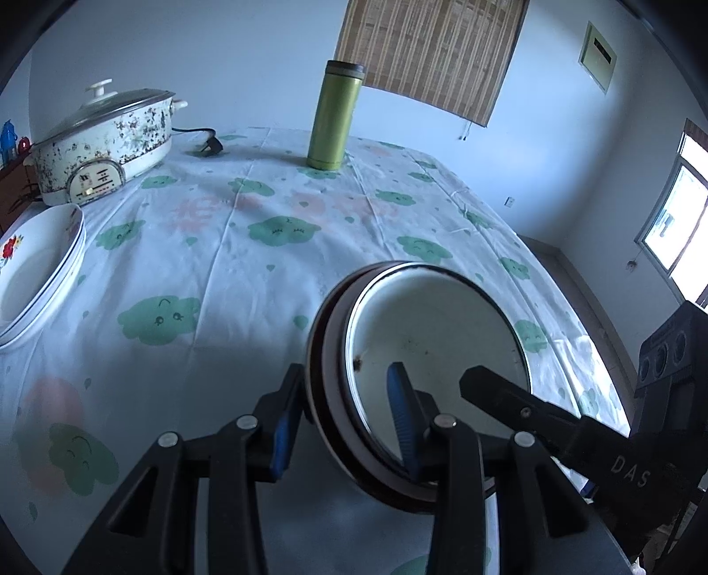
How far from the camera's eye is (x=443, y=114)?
1454mm

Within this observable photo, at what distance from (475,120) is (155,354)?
2.18 metres

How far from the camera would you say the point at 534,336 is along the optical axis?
0.25 m

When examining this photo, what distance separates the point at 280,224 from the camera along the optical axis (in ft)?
0.87

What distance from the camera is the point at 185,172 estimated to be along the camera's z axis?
1.032 ft

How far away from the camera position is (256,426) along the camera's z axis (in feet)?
0.24

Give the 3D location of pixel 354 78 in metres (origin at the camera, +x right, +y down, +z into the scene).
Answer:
(0.012, -0.327, 0.295)

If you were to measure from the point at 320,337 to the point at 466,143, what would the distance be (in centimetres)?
213.4

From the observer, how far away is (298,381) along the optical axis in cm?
10.3

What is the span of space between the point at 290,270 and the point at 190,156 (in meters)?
0.34

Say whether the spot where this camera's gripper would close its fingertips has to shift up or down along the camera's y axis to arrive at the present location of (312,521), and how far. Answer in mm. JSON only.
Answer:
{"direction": "down", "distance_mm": 81}

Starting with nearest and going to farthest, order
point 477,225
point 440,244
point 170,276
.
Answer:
point 170,276 → point 440,244 → point 477,225

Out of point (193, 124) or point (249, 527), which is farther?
point (193, 124)

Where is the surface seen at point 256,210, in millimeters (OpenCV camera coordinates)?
(-98, -102, 276)

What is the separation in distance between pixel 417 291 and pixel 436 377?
55mm

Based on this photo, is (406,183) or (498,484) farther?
(406,183)

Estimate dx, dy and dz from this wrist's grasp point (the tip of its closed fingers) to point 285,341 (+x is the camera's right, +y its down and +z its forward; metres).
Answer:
(-0.041, -0.009, 0.050)

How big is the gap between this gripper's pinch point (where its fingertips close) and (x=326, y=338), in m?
0.04

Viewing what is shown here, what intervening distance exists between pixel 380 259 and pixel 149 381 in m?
0.22

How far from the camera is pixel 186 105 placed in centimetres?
31.2

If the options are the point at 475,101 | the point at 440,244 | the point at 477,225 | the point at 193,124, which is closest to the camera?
the point at 440,244

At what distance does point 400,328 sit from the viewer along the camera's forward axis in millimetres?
145

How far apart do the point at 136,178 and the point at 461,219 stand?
0.52 metres

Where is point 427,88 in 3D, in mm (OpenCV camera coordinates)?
(534, -1411, 1310)

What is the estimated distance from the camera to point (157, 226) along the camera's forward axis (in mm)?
227

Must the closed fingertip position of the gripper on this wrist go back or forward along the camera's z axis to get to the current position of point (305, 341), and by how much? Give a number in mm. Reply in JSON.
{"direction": "forward", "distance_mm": 53}
